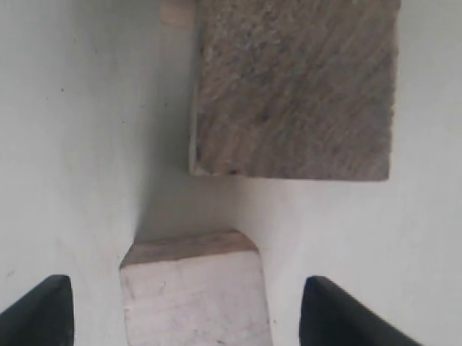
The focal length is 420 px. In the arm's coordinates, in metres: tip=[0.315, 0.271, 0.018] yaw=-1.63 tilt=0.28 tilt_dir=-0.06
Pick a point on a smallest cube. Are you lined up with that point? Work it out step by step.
Smallest cube: pixel (197, 313)
Going straight down, the gripper lands at: (184, 303)
Error right in the picture ≈ 0.003 m
Error up in the picture ≈ 0.002 m
Picture right, in the arm's axes = (cos(yaw), sin(yaw)) = (cos(-1.63), sin(-1.63)) = (-0.059, -0.998)
Picture up, in the arm's axes = (-sin(yaw), cos(yaw)) = (0.998, -0.059)
Move = error right × picture right + error up × picture up = 0.003 × (-0.059, -0.998) + 0.002 × (0.998, -0.059) = (0.002, -0.003) m
Goal = tip + move = (0.315, 0.271) + (0.002, -0.003) = (0.317, 0.268) m
Distance to move = √(0.002² + (-0.003)²) = 0.004 m
Lined up (within 0.02 m)? 0.004 < 0.02, so yes
